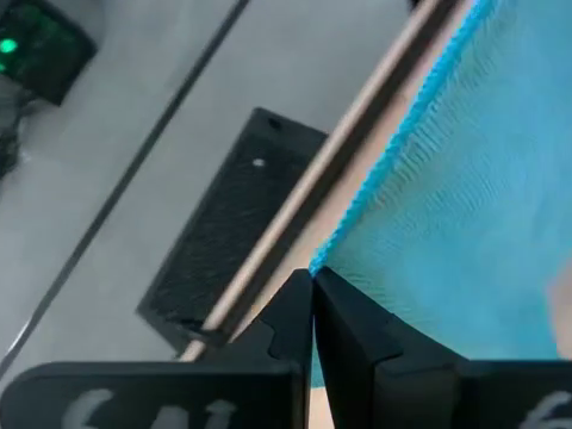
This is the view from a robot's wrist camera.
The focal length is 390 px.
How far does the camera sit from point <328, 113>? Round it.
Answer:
~156 centimeters.
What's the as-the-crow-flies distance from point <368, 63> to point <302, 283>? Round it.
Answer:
~162 centimeters.
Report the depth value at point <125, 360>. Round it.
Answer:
~164 centimeters.
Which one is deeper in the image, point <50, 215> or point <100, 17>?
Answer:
Point <100, 17>.
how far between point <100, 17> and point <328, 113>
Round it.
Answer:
~185 centimeters.
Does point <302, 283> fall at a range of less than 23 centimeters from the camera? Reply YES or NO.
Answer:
YES.
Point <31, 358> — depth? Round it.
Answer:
~187 centimeters.
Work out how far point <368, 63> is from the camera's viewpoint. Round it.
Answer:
~155 centimeters.
